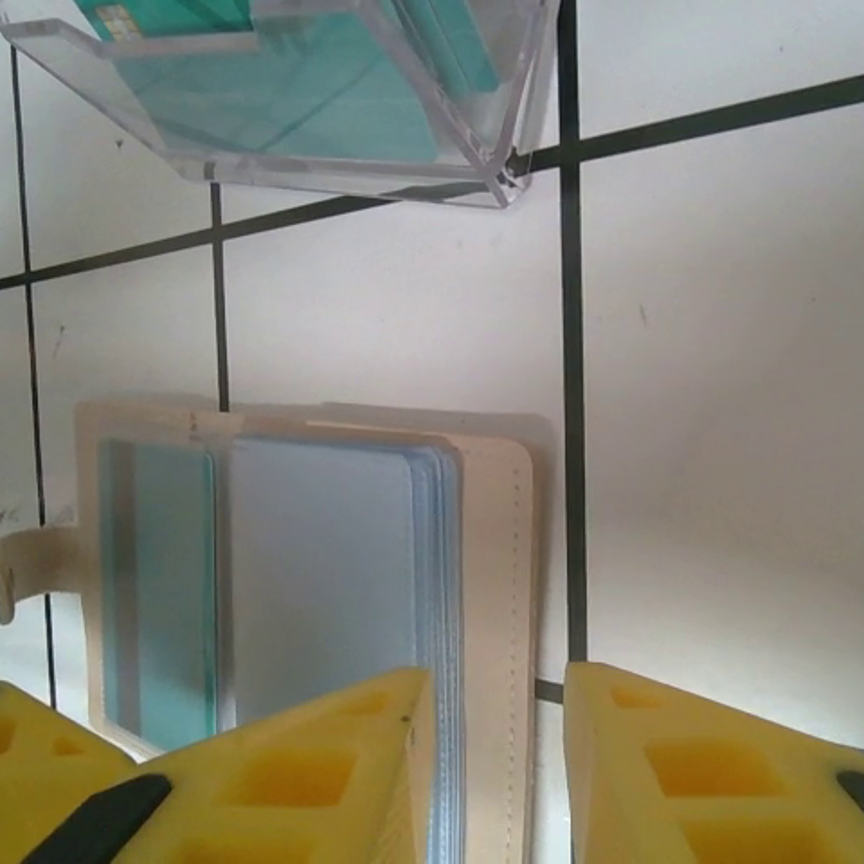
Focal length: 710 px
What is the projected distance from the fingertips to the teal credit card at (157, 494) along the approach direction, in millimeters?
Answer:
Around 96 millimeters.
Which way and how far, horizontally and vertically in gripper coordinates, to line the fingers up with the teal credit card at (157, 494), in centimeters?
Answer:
9.0 centimeters left and 2.6 centimeters down.
